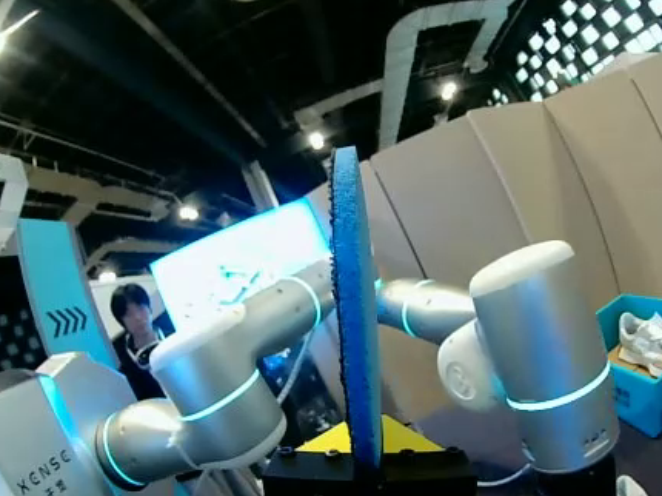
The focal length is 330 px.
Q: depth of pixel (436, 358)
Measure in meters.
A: 1.92m
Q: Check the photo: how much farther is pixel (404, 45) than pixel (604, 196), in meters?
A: 2.32m
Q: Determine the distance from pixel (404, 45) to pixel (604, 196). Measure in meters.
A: 3.59m
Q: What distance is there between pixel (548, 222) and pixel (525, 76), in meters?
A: 3.73m
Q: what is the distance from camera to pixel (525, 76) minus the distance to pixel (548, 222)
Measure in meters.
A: 2.18m
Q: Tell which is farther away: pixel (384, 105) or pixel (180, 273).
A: Pixel (384, 105)
